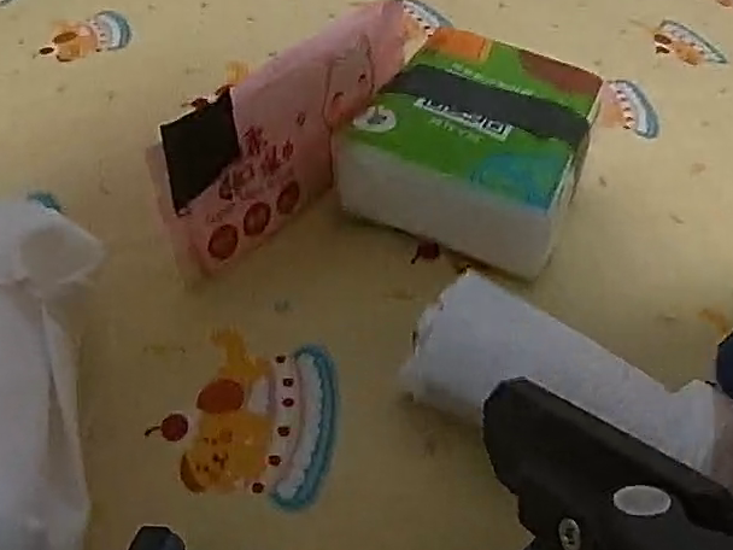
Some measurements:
Q1. which direction does the pink tissue pack @ [269, 144] need to be dragged to reach the green tissue pack @ [474, 144], right or left?
A1. Right

Q2. Is the green tissue pack @ [474, 144] less than 0.1 meters wide from edge to edge? Return a boolean.
A2. True

